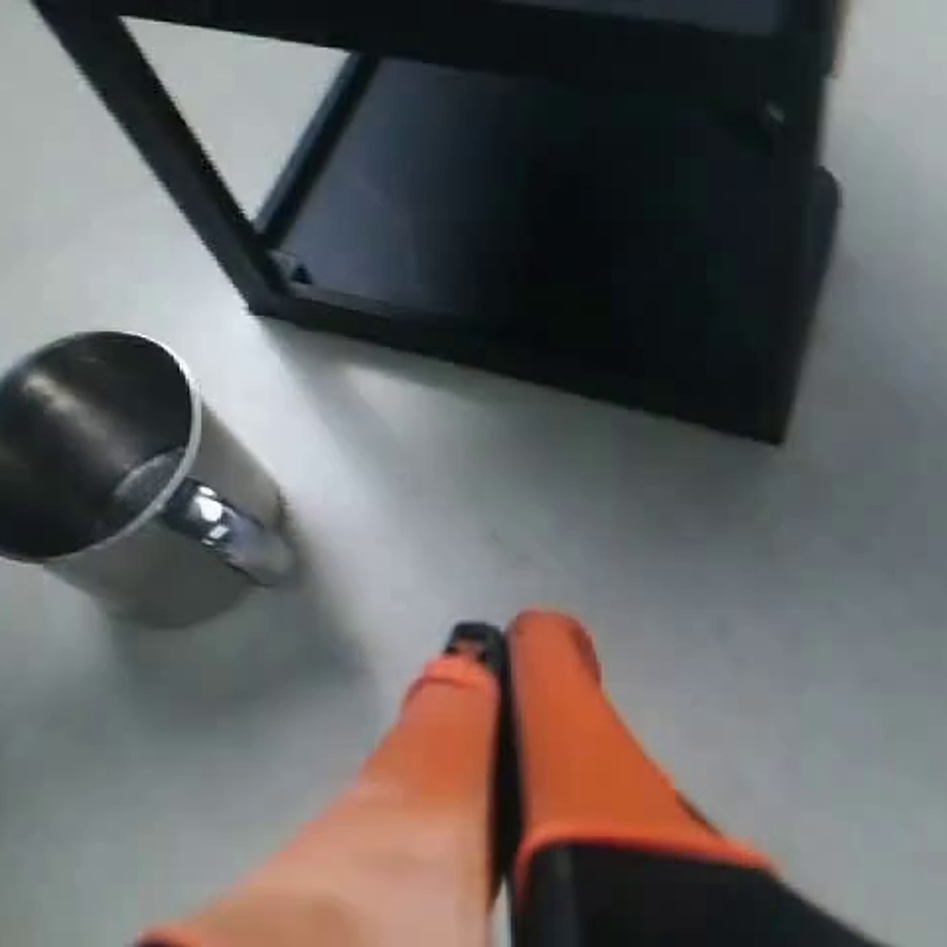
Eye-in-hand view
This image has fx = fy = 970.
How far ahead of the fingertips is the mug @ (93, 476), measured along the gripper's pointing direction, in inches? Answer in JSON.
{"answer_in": 9.8}
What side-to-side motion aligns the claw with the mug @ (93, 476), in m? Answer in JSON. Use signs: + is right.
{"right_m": -0.159}
